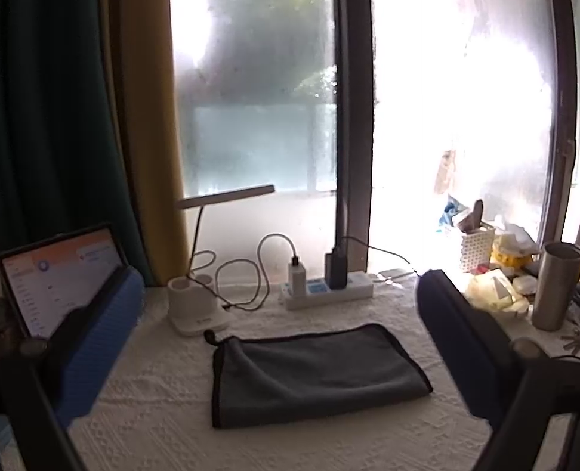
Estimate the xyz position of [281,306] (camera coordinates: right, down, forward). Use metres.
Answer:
(-0.015, 0.142, 0.716)

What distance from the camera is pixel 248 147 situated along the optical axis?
2.671 feet

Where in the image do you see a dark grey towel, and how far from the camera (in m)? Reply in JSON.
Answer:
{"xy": [315, 372], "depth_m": 0.516}

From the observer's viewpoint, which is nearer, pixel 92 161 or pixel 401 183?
pixel 92 161

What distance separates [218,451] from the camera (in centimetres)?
38.3

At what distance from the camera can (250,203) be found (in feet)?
2.833

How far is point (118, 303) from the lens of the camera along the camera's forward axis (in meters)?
0.094

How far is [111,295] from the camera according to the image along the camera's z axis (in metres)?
0.093

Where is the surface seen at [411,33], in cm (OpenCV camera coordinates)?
(30.8, -48.6, 76.4)

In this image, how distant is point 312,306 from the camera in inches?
28.12

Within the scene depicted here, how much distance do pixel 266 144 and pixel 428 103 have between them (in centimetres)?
42.8

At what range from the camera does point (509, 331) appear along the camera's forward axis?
1.840 ft

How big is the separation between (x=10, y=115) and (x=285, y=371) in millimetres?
663

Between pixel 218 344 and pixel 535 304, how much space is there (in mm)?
566

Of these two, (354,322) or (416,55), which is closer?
(354,322)

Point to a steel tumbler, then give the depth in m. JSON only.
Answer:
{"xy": [557, 286], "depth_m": 0.500}

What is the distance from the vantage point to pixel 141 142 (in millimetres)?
594

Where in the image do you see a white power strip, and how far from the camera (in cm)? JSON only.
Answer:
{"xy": [327, 295], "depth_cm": 71.5}

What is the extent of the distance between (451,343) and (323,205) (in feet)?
2.708
